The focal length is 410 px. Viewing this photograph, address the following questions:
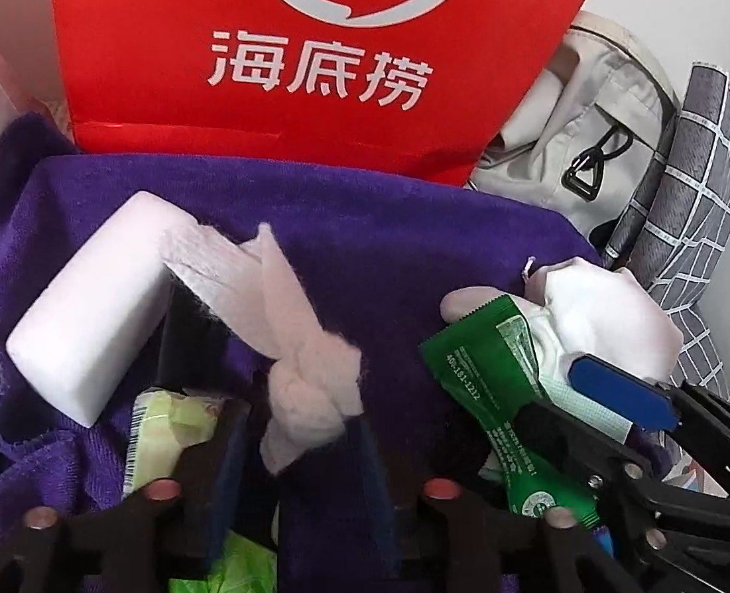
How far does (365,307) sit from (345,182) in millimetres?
64

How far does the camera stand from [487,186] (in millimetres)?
293

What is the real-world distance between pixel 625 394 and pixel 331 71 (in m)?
0.190

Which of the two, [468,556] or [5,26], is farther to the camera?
[5,26]

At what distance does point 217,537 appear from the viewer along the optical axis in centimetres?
6.9

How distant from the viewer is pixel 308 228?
209 millimetres

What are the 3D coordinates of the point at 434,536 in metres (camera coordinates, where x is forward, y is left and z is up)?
(0.074, -0.016, -0.049)

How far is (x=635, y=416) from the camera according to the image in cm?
15.0

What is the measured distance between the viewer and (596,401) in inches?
6.54

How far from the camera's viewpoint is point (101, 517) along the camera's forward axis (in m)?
0.063

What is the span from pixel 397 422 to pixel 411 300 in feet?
0.223

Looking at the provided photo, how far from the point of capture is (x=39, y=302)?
0.093 m

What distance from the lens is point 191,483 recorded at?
0.076 m

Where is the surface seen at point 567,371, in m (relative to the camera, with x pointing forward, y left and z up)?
(0.176, -0.098, -0.034)

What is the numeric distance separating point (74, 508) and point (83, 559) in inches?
2.82

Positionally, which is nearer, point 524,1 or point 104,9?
point 104,9

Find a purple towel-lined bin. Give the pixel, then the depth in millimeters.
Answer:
[407,227], 234 millimeters

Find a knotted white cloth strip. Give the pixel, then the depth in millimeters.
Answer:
(307, 379), 121 millimeters

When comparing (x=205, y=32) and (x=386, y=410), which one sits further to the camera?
(x=386, y=410)

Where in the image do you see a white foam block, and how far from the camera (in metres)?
[89, 313], 0.101 metres
